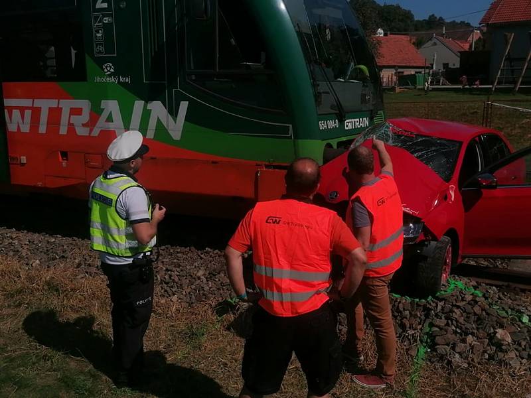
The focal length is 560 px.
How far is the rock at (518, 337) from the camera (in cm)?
419.1
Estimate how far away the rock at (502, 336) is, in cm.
414.8
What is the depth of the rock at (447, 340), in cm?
421.5
